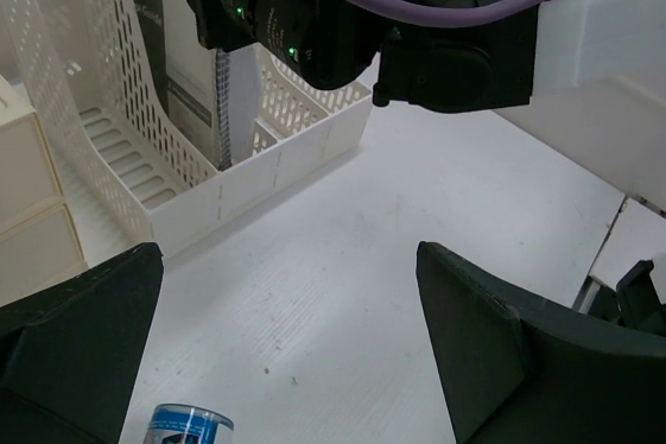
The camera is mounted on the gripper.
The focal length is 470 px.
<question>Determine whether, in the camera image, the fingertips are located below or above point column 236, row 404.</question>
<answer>above</answer>
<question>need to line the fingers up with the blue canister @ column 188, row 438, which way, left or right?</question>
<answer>left</answer>
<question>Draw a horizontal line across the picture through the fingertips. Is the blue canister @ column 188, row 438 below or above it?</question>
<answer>below</answer>
